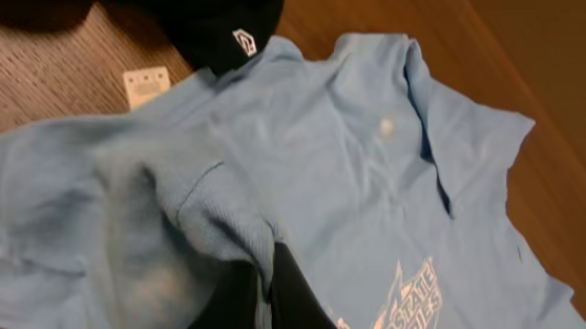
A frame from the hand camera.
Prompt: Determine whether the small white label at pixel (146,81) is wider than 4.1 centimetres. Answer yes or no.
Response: no

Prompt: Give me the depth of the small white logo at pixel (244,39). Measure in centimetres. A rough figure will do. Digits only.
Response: 22

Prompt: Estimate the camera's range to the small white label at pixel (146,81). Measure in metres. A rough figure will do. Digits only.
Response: 0.21

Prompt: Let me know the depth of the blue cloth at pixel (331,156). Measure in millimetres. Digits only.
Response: 254

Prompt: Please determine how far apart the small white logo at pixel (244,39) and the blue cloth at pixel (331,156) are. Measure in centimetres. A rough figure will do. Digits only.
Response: 10

